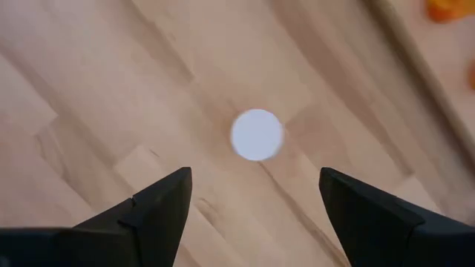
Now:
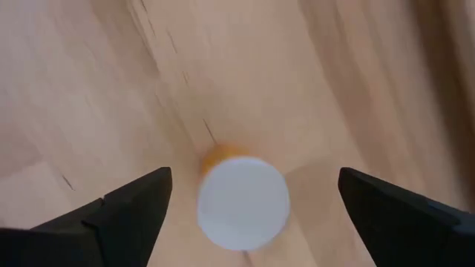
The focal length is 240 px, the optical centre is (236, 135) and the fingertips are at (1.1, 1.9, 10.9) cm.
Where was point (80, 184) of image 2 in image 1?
[162, 153]
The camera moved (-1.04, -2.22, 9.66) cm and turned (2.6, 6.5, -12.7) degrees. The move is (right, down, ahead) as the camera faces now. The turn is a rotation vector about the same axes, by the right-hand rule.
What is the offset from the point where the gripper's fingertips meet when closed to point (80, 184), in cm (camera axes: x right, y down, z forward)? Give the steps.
Same point in image 1: (162, 153)
Lens distortion: small
With the camera's turn undone = (162, 153) rotated by (-2.6, -6.5, 12.7) degrees = (127, 144)
Disparity in x = 127 - 80 = 47 px
Pixels from centre = 127 - 236 = -109 px
Depth = (focal length × move right - pixels from centre × move ahead) / disparity = (240 × (-1.04) - (-109) × 9.66) / 47 = (-249.6 - (-1052.94)) / 47 = 803.34 / 47 = 17.1 cm
Right of the camera = (x - centre x) × depth / focal length = (80 - 236) × 17.1 / 240 = -11.1 cm
Down from the camera = (y - centre y) × depth / focal length = (184 - 135) × 17.1 / 240 = 3.5 cm
From the fingertips = (right, down, depth) - fingertips = (-11.1, 3.5, 17.1) - (1.1, 1.9, 10.9) = (-12.2, 1.6, 6.2) cm
Would closing now pinch that exact spot? no
